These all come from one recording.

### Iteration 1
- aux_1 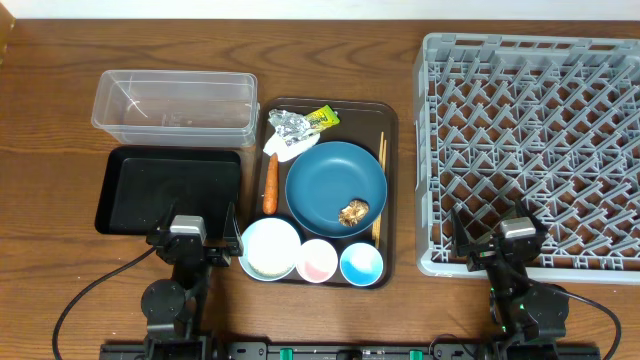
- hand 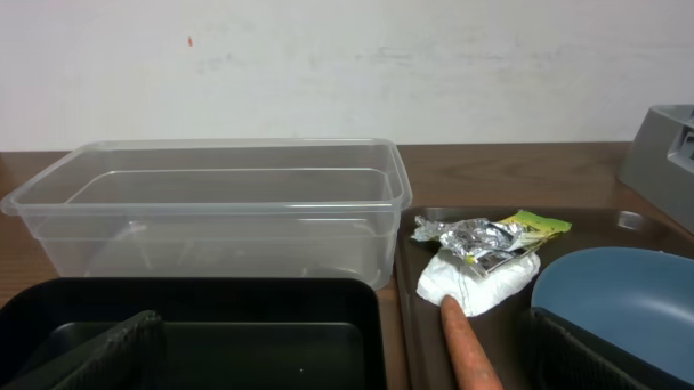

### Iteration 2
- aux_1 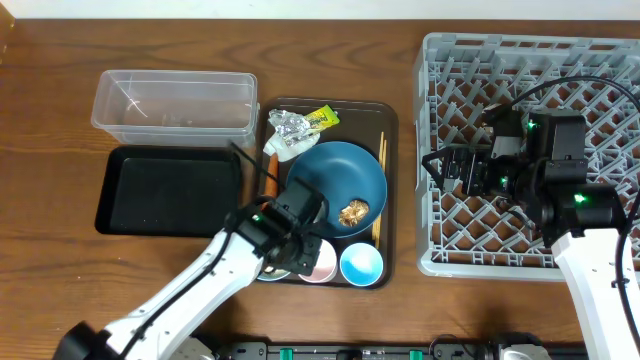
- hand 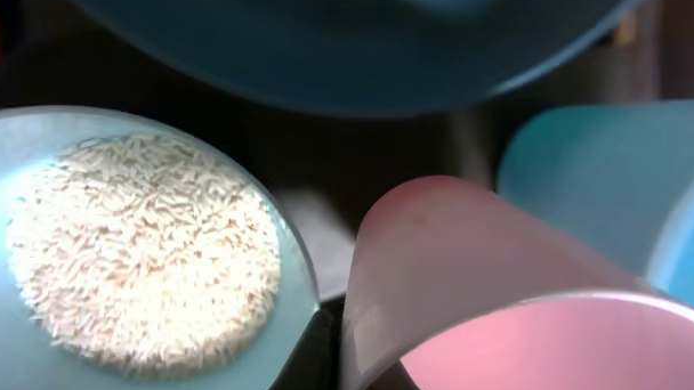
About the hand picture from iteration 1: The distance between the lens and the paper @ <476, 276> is 319 mm.
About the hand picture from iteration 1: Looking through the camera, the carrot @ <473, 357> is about 248 mm away.
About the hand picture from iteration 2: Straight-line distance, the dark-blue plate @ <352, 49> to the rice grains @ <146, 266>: 109 mm.
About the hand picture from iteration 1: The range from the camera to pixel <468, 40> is 552 mm.
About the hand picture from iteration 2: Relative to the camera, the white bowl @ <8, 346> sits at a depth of 130 mm.
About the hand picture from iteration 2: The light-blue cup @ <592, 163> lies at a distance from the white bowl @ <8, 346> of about 209 mm.
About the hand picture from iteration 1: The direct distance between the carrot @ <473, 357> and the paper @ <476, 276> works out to 86 mm.
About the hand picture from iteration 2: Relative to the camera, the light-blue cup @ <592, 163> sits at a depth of 115 mm.
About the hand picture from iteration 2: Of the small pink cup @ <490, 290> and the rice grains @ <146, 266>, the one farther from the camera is the rice grains.
